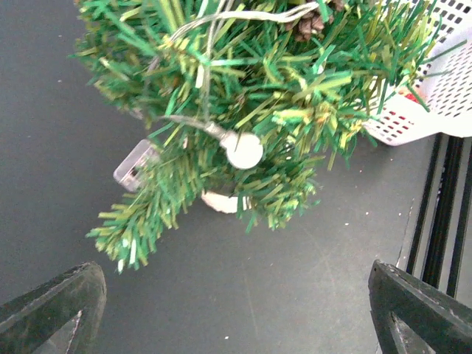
Checking: how far is the white bulb at pixel (x=245, y=150) from my camera right now?
123 mm or so.

Edge to edge, how wide is the white bulb at pixel (x=245, y=150)?
I'd estimate 15 mm.

How far is the white basket at pixel (x=403, y=122) located from the white bulb at pixel (x=245, y=150)?
240 mm

